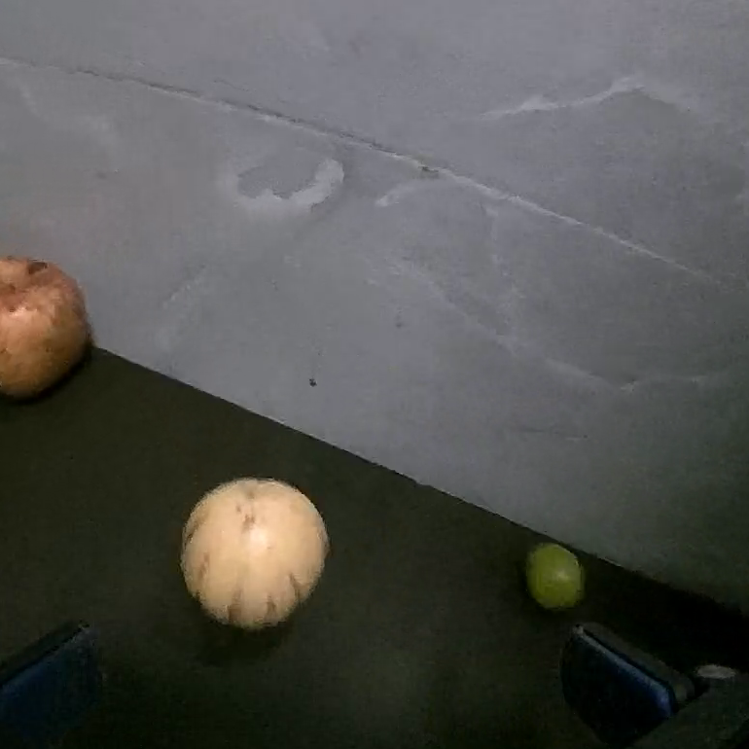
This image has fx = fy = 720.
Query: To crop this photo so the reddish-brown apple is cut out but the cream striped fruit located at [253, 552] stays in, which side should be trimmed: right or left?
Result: left
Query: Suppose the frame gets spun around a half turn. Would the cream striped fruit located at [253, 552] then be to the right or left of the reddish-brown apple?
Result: left
